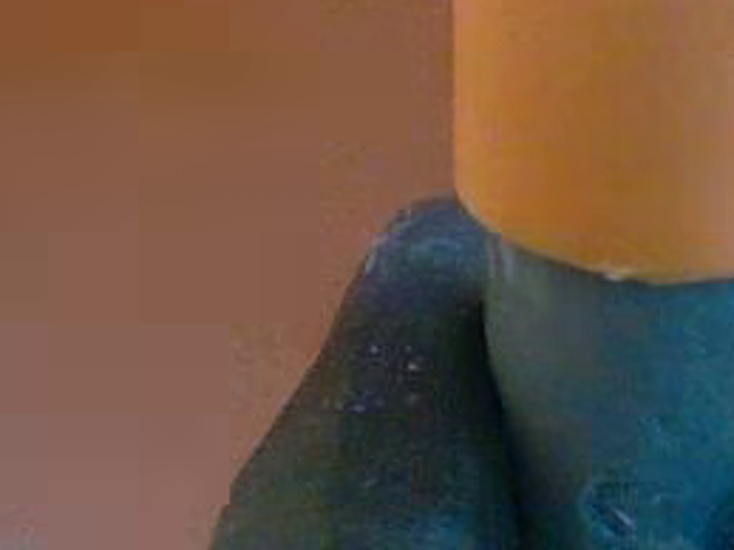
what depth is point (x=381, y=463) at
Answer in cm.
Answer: 6.3
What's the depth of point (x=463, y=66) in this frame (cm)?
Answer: 6.1
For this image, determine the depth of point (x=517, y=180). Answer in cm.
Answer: 5.9
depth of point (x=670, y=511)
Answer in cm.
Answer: 6.8
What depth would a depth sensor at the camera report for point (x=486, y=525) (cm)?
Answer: 6.3
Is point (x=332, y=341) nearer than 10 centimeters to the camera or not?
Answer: Yes.
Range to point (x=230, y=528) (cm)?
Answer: 6.6
